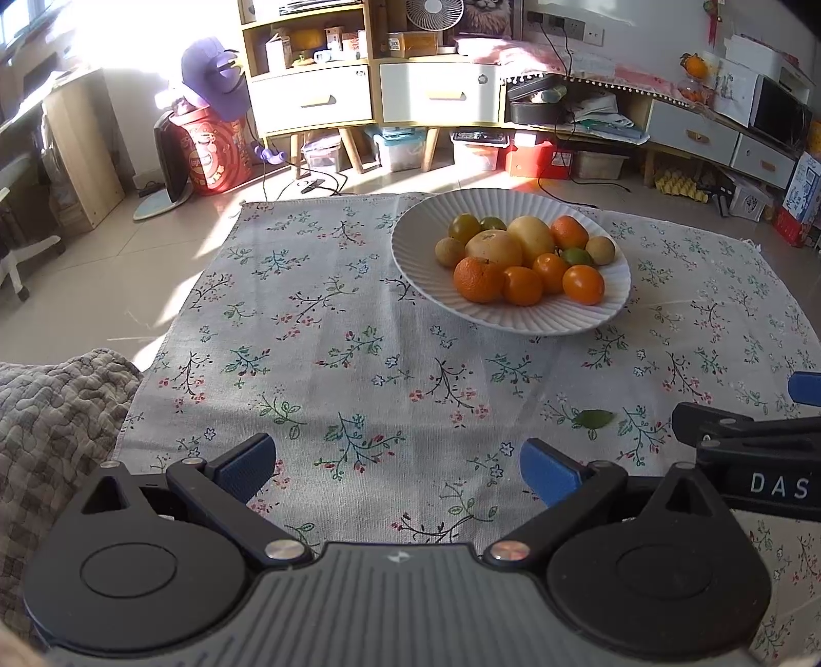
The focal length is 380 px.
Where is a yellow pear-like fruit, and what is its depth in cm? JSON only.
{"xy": [494, 248], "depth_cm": 29.8}
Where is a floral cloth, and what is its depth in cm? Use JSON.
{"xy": [334, 334], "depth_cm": 29.6}
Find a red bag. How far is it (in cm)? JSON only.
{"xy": [211, 154], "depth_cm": 110.3}
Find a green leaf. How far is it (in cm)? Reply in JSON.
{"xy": [593, 417], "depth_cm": 24.1}
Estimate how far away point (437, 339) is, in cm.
29.3
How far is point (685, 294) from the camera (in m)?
0.321
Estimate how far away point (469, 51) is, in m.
0.891
